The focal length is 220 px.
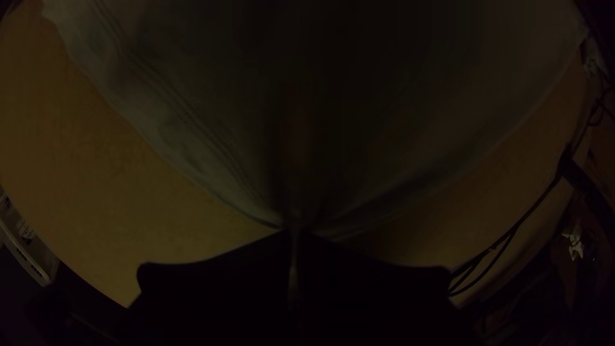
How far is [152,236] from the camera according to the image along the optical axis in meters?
0.114

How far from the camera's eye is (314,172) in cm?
8.6

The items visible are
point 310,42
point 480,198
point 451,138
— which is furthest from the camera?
point 480,198

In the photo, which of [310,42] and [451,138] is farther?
[451,138]

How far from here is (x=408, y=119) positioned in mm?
75

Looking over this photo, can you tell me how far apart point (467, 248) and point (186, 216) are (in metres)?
0.232

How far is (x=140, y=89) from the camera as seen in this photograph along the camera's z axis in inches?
2.44

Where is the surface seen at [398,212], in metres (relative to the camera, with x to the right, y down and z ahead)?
(0.053, 0.019, 0.103)

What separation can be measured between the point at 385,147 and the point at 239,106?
0.185 feet

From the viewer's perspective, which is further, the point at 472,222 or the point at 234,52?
the point at 472,222

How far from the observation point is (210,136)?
74 mm

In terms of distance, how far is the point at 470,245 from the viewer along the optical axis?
15.1 cm

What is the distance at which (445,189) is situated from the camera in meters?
0.107

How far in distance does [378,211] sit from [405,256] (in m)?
0.073

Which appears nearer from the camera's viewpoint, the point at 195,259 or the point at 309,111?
the point at 309,111

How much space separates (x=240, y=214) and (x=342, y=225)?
0.162 feet

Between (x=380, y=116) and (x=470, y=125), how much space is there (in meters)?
0.057

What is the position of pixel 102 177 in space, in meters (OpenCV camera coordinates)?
(-0.106, 0.001, 0.089)

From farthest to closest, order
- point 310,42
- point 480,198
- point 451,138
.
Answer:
point 480,198
point 451,138
point 310,42

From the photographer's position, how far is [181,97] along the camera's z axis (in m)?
0.066

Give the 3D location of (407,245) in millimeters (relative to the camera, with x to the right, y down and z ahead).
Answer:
(79, 49, 135)

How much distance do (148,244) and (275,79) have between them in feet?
0.425

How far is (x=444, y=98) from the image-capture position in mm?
70
